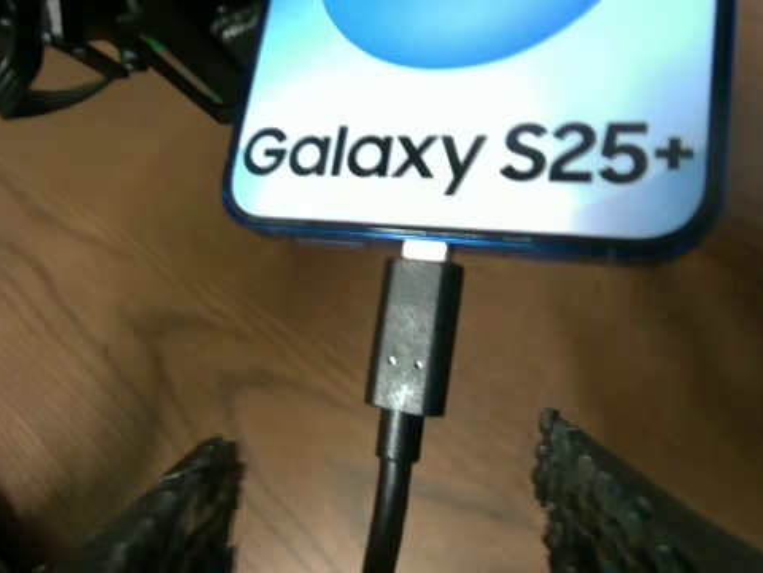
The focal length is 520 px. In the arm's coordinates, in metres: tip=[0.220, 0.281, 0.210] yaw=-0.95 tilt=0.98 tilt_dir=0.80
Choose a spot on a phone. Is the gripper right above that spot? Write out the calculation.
Phone: pixel (496, 124)
Spot straight below the gripper: (474, 547)
Gap right in the picture ≈ 0.028 m
Gap up in the picture ≈ 0.041 m
Picture right, in the arm's axes = (cos(yaw), sin(yaw)) = (cos(-0.95), sin(-0.95)) = (0.582, -0.813)
Picture up, in the arm's axes = (-sin(yaw), cos(yaw)) = (0.813, 0.582)
Move = gap right · picture right + gap up · picture up = 0.028 · (0.582, -0.813) + 0.041 · (0.813, 0.582) = (0.050, 0.001) m
Goal = tip + move = (0.220, 0.281) + (0.050, 0.001) = (0.270, 0.282) m
Distance to move = √(0.050² + 0.001²) = 0.050 m
Lined up (within 0.02 m)? 0.050 ≥ 0.02, so no
